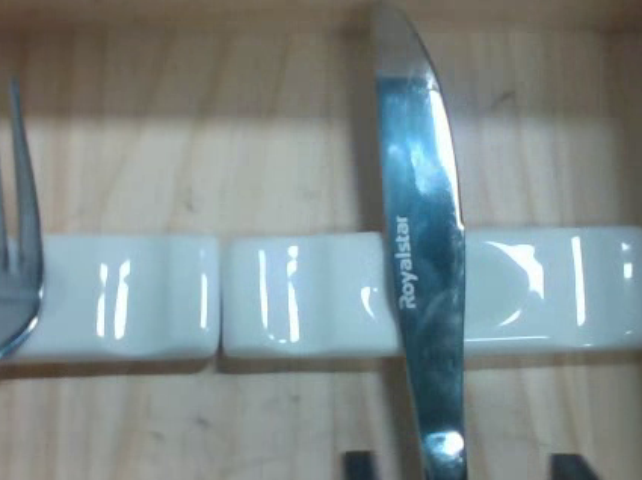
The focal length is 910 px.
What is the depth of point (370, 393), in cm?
24.0
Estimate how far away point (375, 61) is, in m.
0.263
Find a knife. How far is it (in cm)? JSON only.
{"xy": [422, 206], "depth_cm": 24.4}
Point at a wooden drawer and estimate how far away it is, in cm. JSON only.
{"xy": [197, 101], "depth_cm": 26.0}
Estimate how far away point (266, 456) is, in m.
0.235
